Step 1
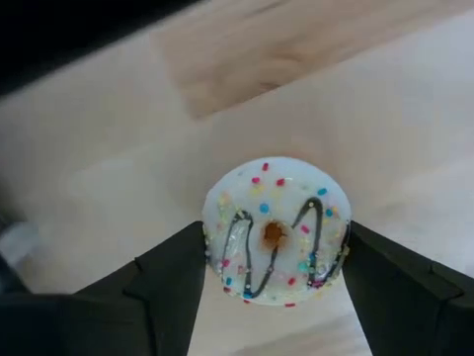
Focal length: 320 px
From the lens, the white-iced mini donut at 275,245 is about 9.4 cm away.
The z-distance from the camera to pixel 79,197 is 12.3 cm.
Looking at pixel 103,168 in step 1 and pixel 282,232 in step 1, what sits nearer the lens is pixel 282,232 in step 1.
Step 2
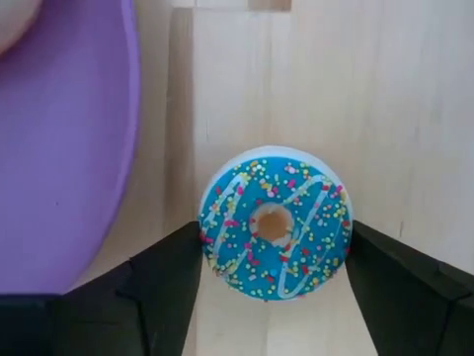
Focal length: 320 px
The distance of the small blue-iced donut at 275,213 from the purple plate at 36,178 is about 8.7 cm.
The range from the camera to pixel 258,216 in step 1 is 9.5 cm.
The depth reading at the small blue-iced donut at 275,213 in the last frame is 9.2 cm.
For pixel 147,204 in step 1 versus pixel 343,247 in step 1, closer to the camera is pixel 343,247 in step 1.
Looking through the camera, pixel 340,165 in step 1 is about 11.0 cm away.
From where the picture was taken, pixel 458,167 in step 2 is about 10.8 cm away.
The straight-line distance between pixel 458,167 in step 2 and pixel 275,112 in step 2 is 6.6 cm.
